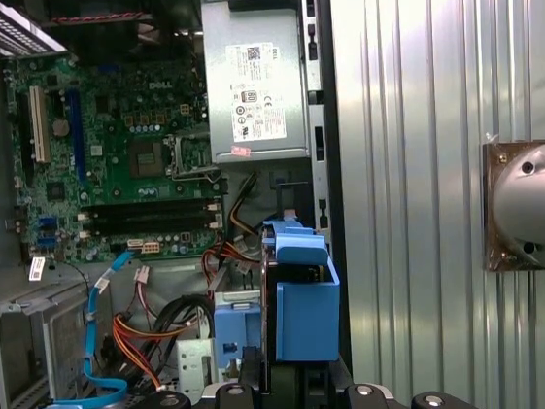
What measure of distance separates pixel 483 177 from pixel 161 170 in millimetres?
389

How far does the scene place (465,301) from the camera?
0.478m

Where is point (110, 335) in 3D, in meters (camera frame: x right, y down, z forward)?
(-0.190, 0.154, 0.441)

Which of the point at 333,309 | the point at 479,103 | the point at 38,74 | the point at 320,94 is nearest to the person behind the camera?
the point at 333,309

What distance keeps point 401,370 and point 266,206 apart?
0.270 m

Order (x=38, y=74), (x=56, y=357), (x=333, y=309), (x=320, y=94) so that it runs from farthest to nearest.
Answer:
(x=38, y=74) → (x=56, y=357) → (x=320, y=94) → (x=333, y=309)

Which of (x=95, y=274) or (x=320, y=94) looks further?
(x=95, y=274)

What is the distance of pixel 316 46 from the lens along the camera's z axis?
30.0 centimetres

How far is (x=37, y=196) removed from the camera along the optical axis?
1.458 feet

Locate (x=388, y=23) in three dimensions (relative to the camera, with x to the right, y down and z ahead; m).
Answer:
(0.140, -0.219, 0.471)

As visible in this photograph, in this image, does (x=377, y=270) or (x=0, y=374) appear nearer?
(x=0, y=374)

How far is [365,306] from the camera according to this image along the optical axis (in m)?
0.476

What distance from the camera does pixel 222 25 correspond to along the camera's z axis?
30.9 centimetres

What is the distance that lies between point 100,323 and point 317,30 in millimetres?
372

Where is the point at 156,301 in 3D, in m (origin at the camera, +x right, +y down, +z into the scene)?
(-0.140, 0.117, 0.458)

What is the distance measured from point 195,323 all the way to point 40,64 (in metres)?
0.346

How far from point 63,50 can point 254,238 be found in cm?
30.5

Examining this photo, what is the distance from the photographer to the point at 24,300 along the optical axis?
33.8 cm

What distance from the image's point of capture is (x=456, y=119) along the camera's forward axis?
474 millimetres

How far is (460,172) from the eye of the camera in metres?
0.475

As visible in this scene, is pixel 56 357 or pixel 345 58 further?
pixel 345 58

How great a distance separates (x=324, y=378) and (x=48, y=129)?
17.48 inches

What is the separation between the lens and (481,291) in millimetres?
478
